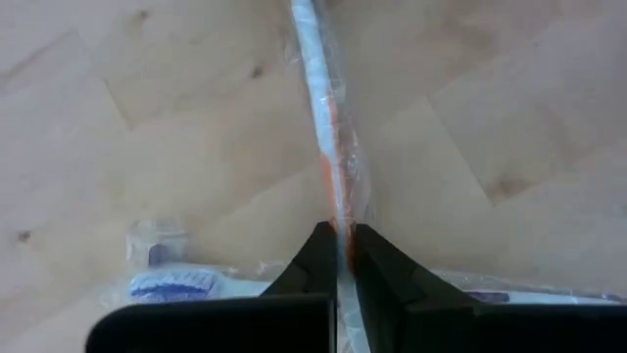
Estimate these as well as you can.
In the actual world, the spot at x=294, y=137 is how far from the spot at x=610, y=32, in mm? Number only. 113
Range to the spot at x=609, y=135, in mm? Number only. 106
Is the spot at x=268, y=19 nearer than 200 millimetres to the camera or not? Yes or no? Yes.
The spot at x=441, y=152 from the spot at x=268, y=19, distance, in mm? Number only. 78
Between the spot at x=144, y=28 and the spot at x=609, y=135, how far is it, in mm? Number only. 170
